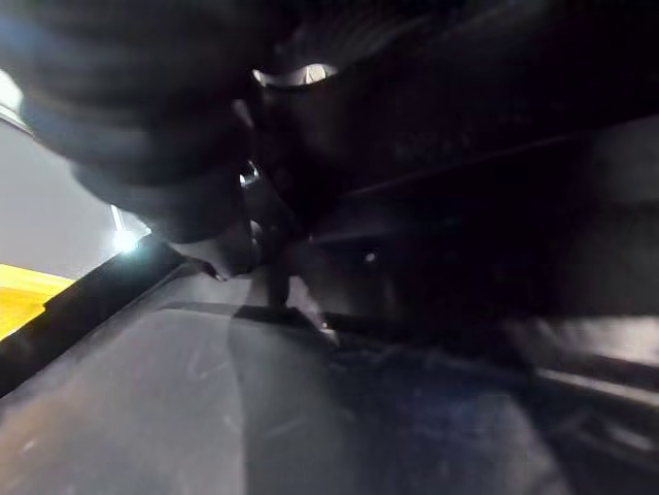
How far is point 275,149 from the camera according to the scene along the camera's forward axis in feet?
0.340

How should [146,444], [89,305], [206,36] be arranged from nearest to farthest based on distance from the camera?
[206,36]
[146,444]
[89,305]

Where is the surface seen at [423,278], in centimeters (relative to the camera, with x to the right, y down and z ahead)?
(2.7, 0.4, 8.0)

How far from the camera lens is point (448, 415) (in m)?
0.059

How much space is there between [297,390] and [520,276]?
56 mm

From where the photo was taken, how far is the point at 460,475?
0.050m

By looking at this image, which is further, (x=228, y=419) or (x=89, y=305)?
(x=89, y=305)

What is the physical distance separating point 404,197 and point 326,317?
44 millimetres

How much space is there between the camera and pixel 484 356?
64 millimetres

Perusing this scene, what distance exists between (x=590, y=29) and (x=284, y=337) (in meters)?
0.098

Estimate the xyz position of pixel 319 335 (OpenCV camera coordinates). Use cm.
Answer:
(0.2, 1.8, 8.2)

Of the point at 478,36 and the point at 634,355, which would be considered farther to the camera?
the point at 478,36

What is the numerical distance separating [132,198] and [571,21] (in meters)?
0.101

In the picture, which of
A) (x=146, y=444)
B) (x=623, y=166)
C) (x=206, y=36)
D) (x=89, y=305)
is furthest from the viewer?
(x=89, y=305)

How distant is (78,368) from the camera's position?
0.134 meters

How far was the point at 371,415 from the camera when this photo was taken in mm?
65

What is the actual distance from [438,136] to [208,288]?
93 millimetres

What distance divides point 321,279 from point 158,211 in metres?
0.045

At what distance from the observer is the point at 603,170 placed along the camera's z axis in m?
0.064

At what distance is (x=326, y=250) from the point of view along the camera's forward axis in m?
0.099

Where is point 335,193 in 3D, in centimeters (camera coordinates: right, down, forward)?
(0.8, -2.4, 11.2)

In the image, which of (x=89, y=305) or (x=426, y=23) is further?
(x=89, y=305)

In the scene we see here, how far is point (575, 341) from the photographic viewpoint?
57mm
